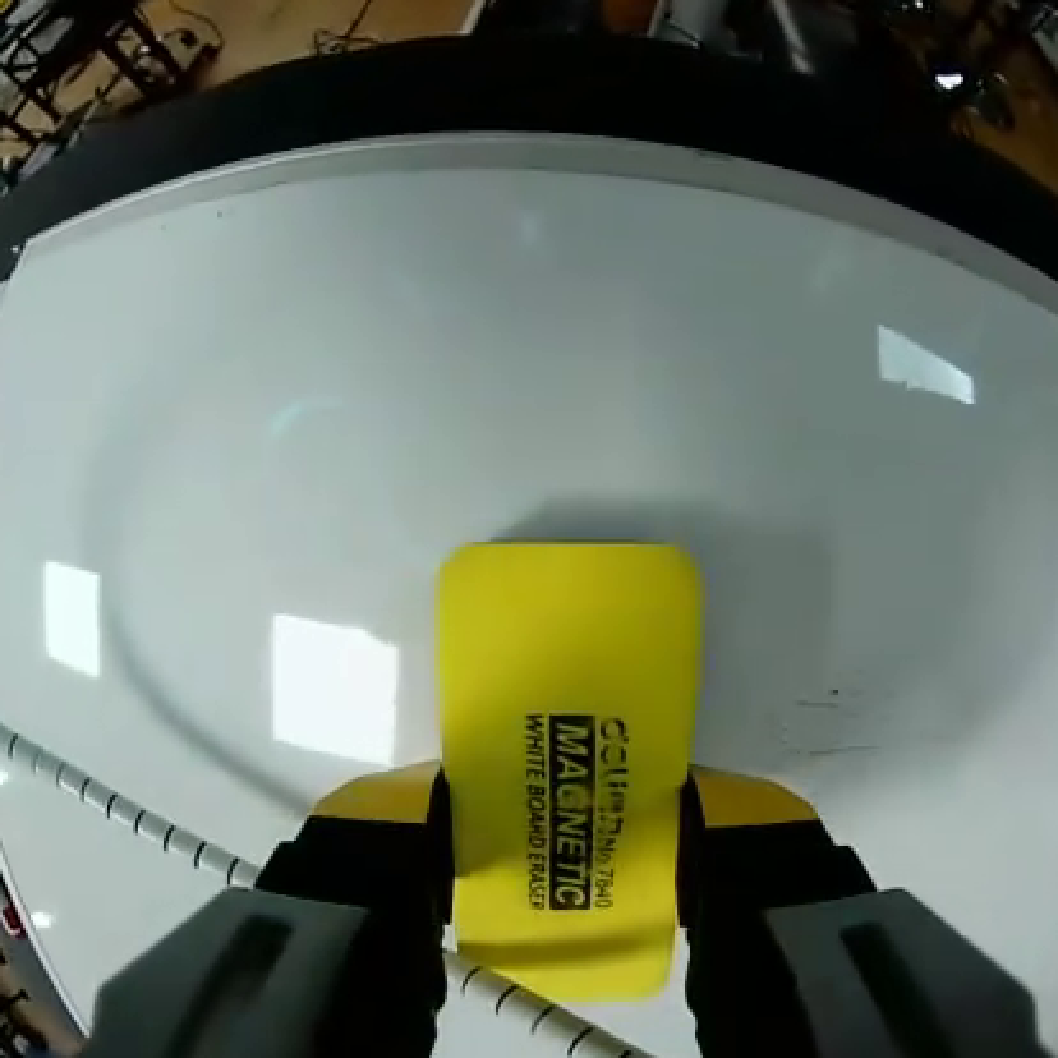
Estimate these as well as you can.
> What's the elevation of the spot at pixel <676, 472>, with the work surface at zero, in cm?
0.0 centimetres
